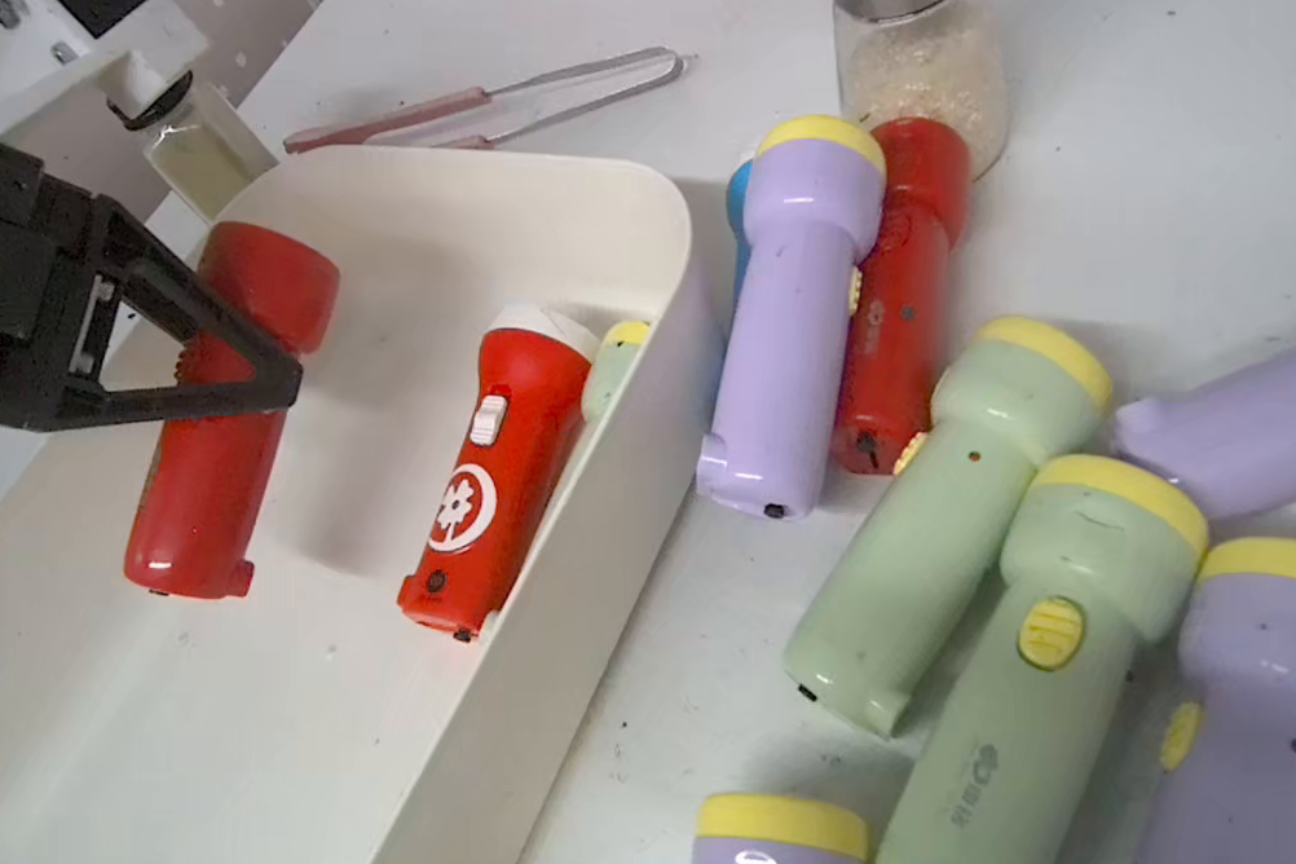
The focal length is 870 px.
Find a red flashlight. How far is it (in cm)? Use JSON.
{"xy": [890, 357], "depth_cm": 28.0}
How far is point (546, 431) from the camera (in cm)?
32.0
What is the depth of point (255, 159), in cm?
48.8
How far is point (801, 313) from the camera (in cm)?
26.8
